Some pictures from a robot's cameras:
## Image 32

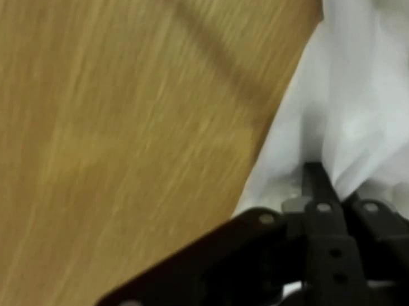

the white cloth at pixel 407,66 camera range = 13.6 cm.
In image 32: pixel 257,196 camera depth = 16.8 cm.
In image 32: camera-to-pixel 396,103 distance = 13.8 cm.
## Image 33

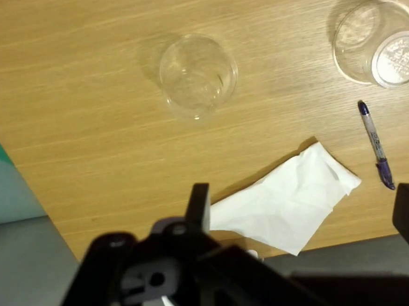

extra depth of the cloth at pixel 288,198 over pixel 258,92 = 6.3 cm.
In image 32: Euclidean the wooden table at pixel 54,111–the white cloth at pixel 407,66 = 13.7 cm.
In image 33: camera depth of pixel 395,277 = 9.1 cm.
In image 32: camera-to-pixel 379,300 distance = 8.7 cm.
